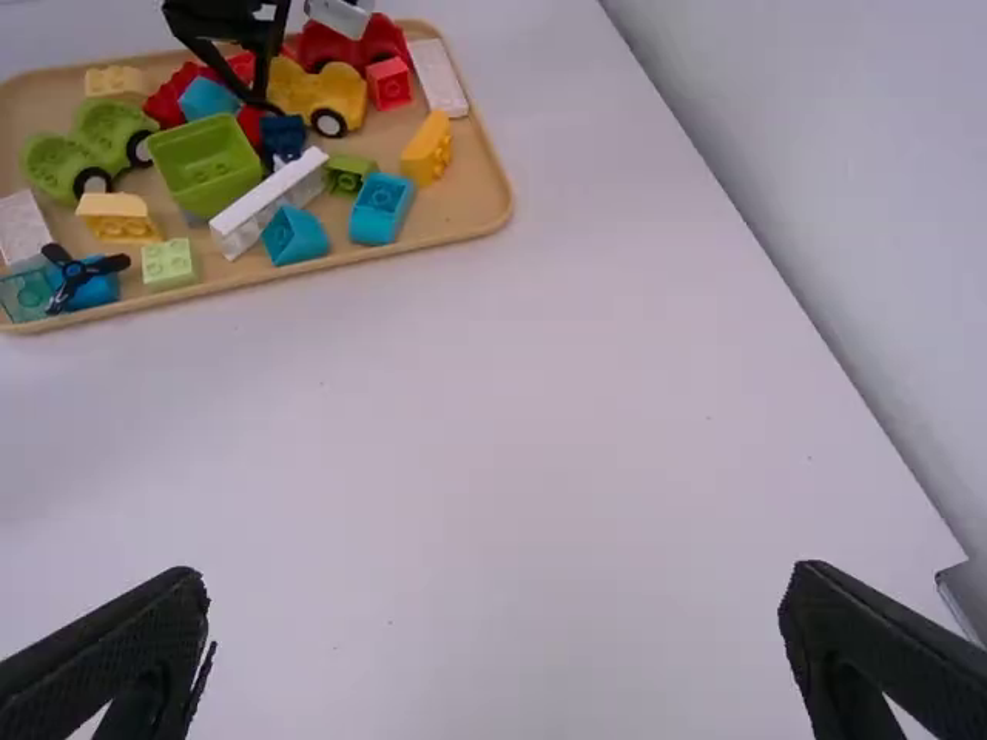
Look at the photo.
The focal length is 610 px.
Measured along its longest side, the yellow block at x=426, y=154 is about 52 millimetres.
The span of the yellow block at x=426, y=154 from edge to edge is 33 millimetres.
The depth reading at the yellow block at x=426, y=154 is 453 millimetres.
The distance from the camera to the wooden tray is 474 millimetres.
